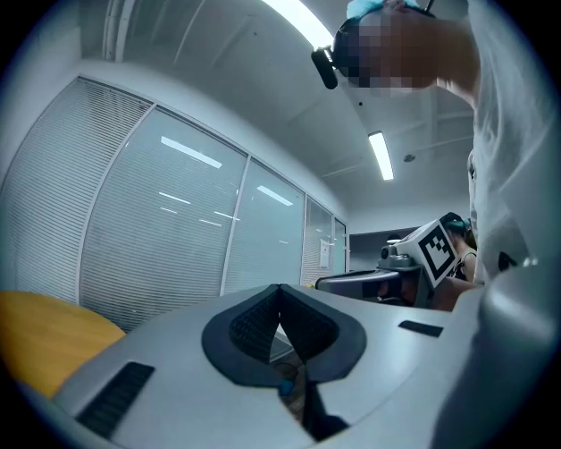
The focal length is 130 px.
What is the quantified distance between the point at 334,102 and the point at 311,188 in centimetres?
141.5

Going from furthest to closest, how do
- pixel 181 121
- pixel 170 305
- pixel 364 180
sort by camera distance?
1. pixel 364 180
2. pixel 181 121
3. pixel 170 305

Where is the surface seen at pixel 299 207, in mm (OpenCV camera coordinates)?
(273, -248, 1890)

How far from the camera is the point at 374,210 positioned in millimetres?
3033

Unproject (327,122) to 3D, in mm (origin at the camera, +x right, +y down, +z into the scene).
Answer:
(787, -1687, 1859)

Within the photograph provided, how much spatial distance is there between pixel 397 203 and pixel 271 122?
330.8 cm

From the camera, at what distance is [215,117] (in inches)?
41.63

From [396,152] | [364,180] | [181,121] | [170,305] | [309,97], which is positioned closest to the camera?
[170,305]

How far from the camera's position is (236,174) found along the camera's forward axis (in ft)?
4.002

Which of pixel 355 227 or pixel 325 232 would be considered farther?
pixel 355 227

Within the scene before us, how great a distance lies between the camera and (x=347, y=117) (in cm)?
169.1

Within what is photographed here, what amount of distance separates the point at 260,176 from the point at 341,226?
249.4 centimetres

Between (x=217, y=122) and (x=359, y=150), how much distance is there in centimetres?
254.9

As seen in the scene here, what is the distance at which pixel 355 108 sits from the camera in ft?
5.184

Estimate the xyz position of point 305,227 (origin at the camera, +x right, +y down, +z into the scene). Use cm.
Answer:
(37.2, 4.6, 194.7)

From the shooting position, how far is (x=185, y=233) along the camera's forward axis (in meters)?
0.864

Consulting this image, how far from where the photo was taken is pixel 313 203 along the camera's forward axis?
2.192 meters

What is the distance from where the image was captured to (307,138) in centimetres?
219.8

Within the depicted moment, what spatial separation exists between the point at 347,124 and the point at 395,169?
183.6 centimetres

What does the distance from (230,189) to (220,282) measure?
82.1cm

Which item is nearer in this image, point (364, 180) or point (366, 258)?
point (364, 180)

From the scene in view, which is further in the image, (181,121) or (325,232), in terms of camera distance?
(325,232)

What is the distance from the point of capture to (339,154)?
2.450 m
